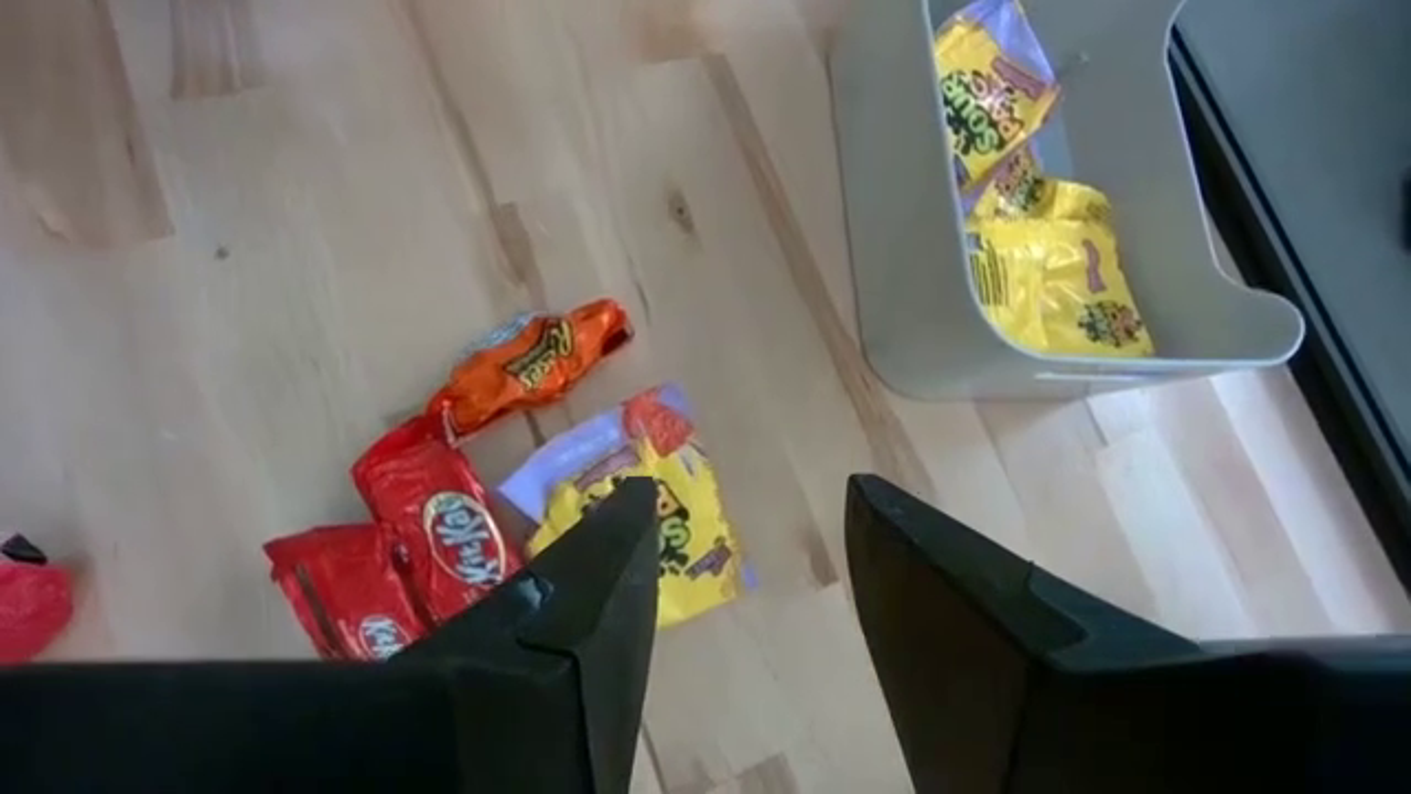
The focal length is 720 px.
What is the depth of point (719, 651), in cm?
25.0
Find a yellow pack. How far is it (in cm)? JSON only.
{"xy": [1050, 283], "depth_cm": 29.8}
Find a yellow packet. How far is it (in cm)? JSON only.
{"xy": [702, 565], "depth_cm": 24.6}
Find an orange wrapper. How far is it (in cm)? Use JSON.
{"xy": [536, 353], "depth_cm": 24.1}
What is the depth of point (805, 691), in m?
0.254
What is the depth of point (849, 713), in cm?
25.7
